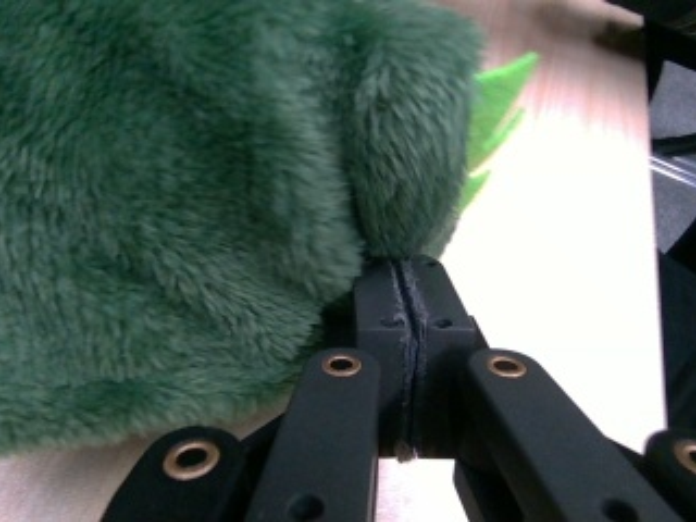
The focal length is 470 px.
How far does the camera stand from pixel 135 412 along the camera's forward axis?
97 mm

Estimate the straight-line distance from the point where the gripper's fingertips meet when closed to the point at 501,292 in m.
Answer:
0.049

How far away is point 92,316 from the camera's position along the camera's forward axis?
96 mm

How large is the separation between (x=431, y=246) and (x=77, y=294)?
0.078 m

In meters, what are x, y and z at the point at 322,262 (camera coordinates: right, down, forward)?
(-0.005, 0.000, 0.096)

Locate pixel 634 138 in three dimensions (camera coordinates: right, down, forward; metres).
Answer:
(0.122, -0.053, 0.199)

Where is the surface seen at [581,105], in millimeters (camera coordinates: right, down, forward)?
(101, -68, 203)

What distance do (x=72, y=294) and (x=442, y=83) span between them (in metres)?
0.083

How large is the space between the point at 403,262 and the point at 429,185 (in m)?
0.021

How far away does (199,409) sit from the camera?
100 millimetres

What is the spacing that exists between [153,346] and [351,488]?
0.212 feet

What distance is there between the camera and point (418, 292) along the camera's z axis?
92 millimetres

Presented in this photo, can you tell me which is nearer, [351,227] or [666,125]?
[351,227]

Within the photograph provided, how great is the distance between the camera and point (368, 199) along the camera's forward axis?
0.096 metres

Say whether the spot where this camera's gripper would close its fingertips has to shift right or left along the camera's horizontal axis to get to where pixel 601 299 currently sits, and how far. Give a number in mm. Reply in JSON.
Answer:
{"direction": "right", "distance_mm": 72}

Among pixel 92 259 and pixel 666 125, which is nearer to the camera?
pixel 92 259

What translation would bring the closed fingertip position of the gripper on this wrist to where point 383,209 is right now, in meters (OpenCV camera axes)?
(-0.003, -0.018, -0.017)

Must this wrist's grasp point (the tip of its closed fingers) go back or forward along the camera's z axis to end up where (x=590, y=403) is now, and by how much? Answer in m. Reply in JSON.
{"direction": "forward", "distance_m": 0.020}

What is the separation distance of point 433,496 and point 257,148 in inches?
3.45

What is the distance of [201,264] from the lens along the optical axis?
95 mm

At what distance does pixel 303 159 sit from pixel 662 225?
1156mm

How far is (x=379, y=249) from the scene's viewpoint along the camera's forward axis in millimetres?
106

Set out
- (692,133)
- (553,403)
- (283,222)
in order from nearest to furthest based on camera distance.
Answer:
1. (553,403)
2. (283,222)
3. (692,133)

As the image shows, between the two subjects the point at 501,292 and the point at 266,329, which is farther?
the point at 501,292

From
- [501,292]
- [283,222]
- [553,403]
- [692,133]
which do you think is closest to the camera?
[553,403]

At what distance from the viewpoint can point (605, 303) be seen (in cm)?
15.2

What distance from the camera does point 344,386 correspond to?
0.068 m
